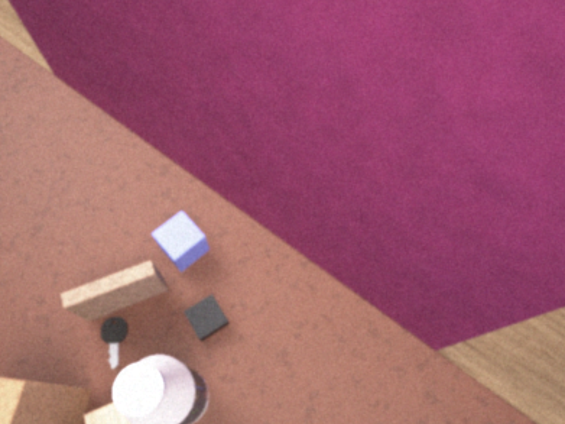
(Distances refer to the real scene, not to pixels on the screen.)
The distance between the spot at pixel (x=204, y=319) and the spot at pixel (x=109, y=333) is 10.0 cm.
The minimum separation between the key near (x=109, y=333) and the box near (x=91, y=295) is 0.5 cm.
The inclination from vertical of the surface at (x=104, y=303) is 0 deg.
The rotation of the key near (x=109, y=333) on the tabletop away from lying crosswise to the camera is 82 deg.
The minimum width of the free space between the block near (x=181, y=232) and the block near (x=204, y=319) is 4.4 cm.
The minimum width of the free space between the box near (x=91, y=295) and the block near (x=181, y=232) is 1.7 cm.
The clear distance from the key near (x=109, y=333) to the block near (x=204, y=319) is 6.0 cm.
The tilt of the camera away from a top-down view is 26 deg.
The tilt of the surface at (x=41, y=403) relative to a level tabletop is 90 deg.
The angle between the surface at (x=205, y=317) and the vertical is 90 deg.
